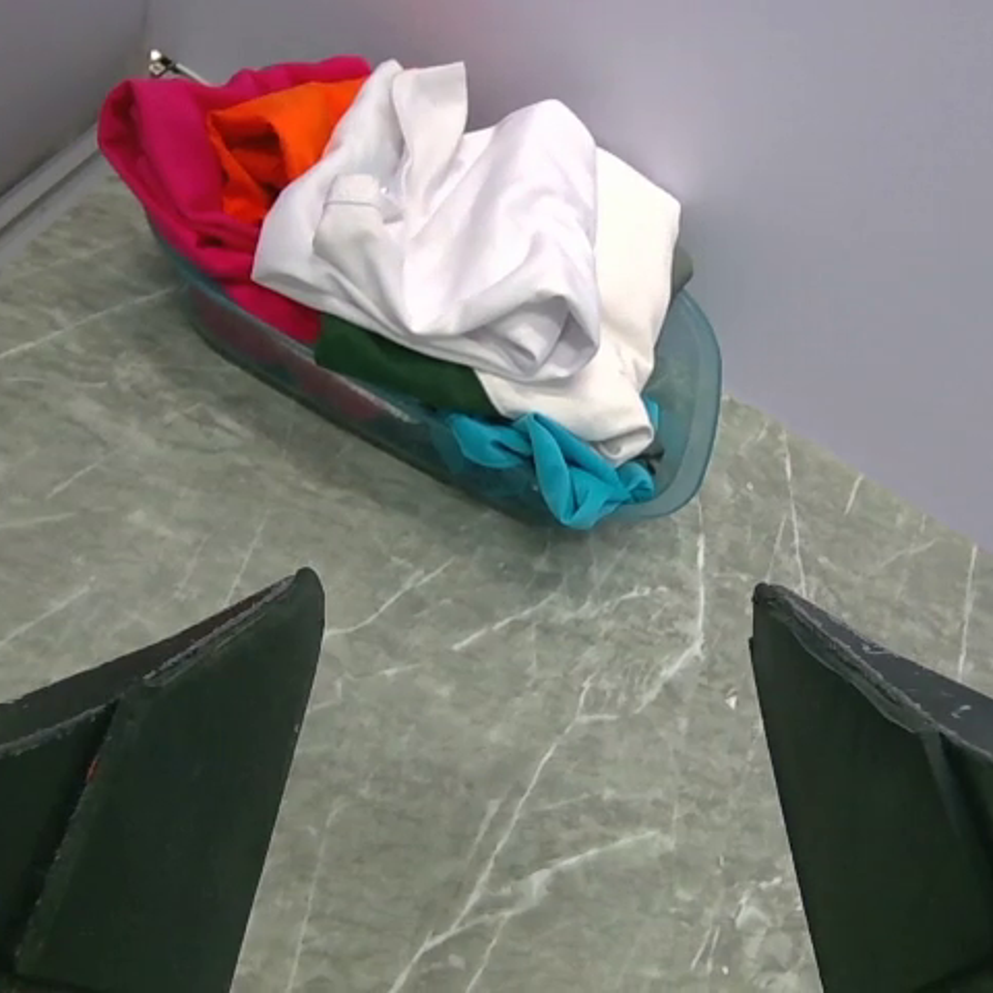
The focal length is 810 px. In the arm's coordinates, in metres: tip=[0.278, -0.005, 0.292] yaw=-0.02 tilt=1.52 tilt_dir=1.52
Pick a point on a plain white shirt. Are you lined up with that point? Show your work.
Plain white shirt: pixel (449, 224)
Where the gripper would land if lowered vertically: (231, 872)
Offset right in the image ≈ 0.016 m
Offset up in the image ≈ 0.317 m
Image right, in the arm's axes = (cos(yaw), sin(yaw)) = (cos(-0.02), sin(-0.02)) = (1.000, -0.020)
Image up, in the arm's axes = (-sin(yaw), cos(yaw)) = (0.020, 1.000)
Move = offset right * image right + offset up * image up = 0.016 * (1.000, -0.020) + 0.317 * (0.020, 1.000) = (0.022, 0.317) m
New position = tip + move = (0.278, -0.005) + (0.022, 0.317) = (0.300, 0.312) m
Distance to move = sqrt(0.022^2 + 0.317^2) = 0.318 m
Lined up (within 0.02 m)? 0.318 >= 0.02, so no
